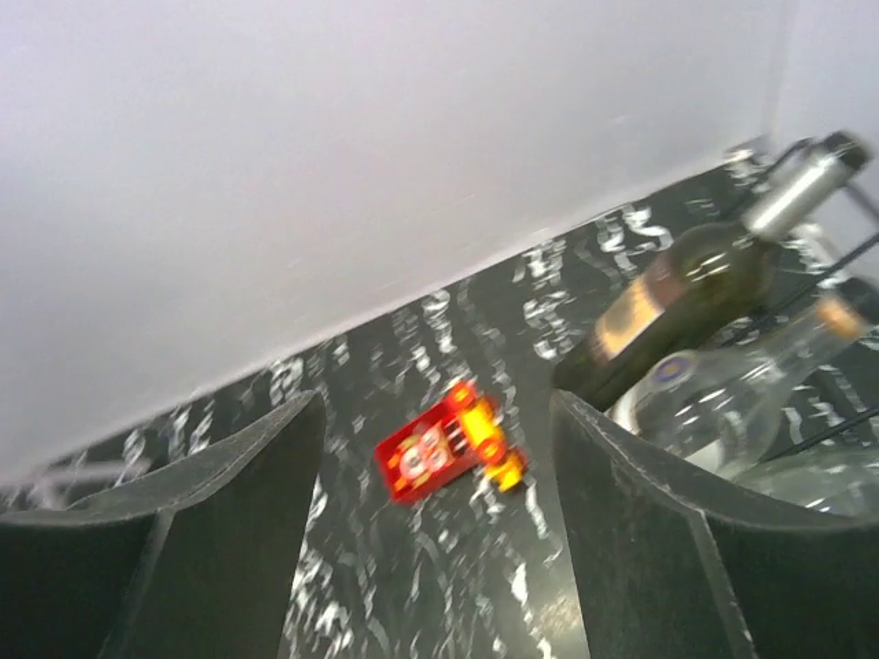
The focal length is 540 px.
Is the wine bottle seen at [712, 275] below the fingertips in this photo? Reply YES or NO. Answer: NO
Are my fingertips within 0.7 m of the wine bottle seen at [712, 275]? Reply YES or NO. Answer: YES
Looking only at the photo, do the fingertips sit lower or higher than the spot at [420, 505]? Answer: higher
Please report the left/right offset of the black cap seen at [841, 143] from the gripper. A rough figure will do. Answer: right 0.24 m
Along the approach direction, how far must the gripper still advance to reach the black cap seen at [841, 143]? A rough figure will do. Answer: 0.21 m
